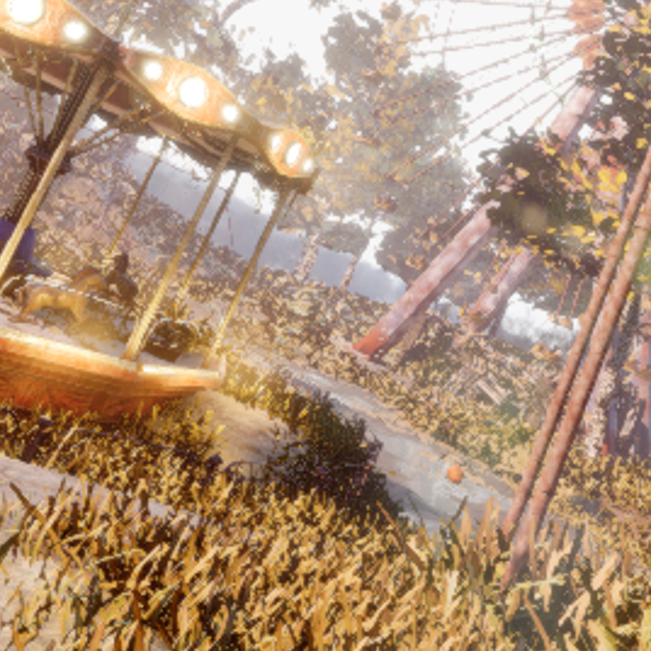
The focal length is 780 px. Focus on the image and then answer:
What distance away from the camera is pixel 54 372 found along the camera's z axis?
34.4 ft

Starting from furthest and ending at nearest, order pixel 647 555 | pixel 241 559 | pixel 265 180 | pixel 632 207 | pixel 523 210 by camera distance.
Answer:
pixel 523 210, pixel 647 555, pixel 265 180, pixel 632 207, pixel 241 559

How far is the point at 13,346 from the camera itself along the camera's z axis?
32.2ft

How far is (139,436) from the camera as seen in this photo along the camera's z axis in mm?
11279

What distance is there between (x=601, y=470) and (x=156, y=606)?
26.0 metres

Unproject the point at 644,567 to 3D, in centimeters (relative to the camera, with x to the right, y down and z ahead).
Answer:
(889, 652, 2157)

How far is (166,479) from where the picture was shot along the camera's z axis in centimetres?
919

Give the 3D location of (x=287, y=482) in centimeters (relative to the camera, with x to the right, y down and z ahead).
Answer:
(-41, 211, 1185)

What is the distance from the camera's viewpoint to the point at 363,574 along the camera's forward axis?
7.07m

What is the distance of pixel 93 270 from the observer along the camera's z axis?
36.4 ft

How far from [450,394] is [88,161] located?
33663 millimetres

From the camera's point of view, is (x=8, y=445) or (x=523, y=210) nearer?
(x=8, y=445)

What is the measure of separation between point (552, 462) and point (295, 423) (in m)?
7.27

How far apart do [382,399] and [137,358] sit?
23.3 m

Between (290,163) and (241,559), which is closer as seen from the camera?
(241,559)

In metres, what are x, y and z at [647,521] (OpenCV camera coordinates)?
(10.05, 5.92, 23.98)

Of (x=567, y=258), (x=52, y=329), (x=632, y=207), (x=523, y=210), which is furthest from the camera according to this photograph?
(x=567, y=258)

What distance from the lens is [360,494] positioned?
12657mm

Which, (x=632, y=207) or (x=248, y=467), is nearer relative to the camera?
(x=632, y=207)

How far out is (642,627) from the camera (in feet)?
21.0

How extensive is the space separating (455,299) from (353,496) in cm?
5960

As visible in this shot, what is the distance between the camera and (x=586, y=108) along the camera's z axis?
43045mm

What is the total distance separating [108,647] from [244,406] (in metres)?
9.04
